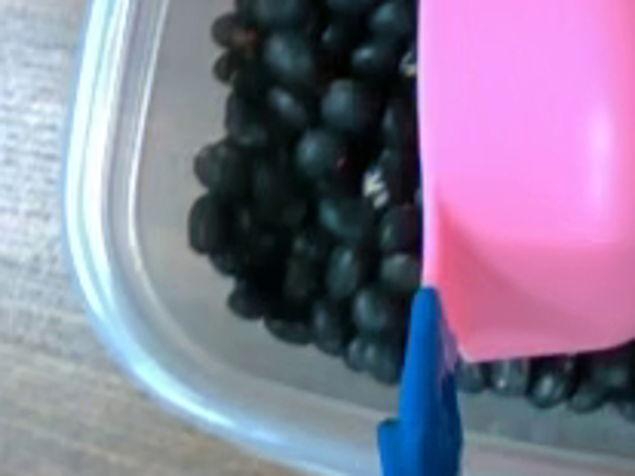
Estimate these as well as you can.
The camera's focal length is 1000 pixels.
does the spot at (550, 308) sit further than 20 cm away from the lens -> No.
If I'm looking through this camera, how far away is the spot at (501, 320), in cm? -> Roughly 13.1 cm.
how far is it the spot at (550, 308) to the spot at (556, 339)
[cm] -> Roughly 0.6 cm.
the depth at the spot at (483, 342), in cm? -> Roughly 13.3 cm.
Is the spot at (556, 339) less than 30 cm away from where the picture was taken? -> Yes.
